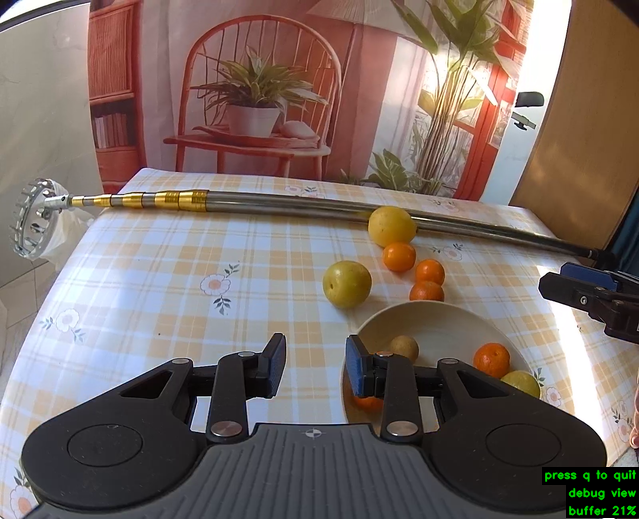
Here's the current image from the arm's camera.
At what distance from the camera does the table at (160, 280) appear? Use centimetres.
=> 28.5
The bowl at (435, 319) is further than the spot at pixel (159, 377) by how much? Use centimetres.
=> 19.5
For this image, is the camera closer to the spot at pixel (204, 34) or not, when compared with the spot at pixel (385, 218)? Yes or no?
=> no
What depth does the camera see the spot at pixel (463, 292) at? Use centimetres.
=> 33.8
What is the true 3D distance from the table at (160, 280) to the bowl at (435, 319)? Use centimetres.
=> 28.4
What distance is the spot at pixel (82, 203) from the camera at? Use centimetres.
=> 35.5
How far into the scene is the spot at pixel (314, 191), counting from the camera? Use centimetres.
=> 47.5
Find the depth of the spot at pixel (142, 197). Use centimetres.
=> 36.4
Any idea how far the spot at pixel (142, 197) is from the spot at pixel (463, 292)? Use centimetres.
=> 44.8
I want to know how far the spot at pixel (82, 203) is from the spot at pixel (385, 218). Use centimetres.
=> 44.9
